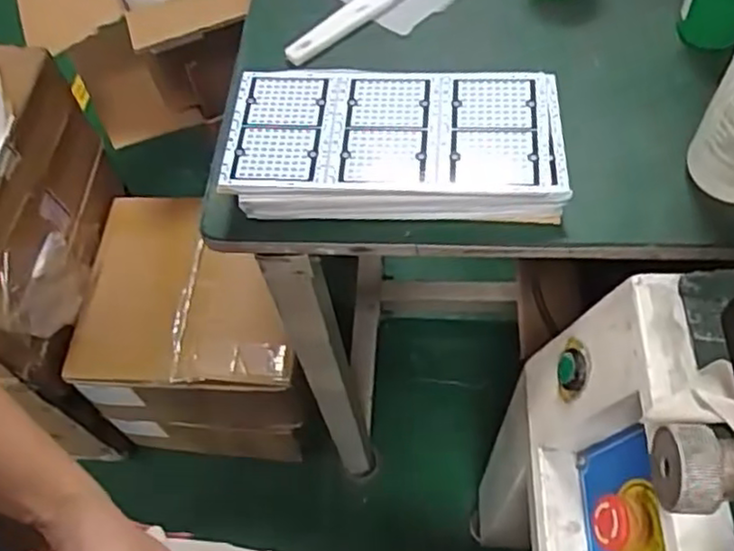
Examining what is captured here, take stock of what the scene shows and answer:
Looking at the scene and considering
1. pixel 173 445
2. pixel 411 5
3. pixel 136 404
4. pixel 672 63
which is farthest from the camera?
pixel 173 445

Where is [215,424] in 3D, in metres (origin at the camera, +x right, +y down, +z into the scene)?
(-0.229, 0.224, 1.032)

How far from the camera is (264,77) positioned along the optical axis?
57.9 cm

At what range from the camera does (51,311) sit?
908mm

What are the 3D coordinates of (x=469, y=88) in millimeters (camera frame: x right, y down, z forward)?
(82, -149, 550)

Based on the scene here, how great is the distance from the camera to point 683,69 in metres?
0.602

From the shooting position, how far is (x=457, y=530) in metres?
1.084

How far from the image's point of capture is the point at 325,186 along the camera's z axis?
51.3 centimetres

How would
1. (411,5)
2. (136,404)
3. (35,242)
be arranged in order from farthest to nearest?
(136,404) > (35,242) > (411,5)

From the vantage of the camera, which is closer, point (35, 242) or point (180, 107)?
point (35, 242)

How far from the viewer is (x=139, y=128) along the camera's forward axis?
4.111 feet

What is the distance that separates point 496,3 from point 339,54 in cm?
16.6

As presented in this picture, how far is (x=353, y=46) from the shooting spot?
0.650m

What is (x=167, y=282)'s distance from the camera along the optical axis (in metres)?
1.019

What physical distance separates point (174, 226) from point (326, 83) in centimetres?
58.1

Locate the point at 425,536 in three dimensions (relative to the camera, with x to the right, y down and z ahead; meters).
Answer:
(0.094, 0.417, 1.086)

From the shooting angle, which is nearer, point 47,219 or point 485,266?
point 47,219

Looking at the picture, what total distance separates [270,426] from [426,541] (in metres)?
0.312

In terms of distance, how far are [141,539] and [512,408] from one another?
47.2 cm

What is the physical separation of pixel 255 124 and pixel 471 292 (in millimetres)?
736

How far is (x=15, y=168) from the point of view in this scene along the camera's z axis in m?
0.883

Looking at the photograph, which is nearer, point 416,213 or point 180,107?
point 416,213

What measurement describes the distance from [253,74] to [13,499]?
1.208 ft
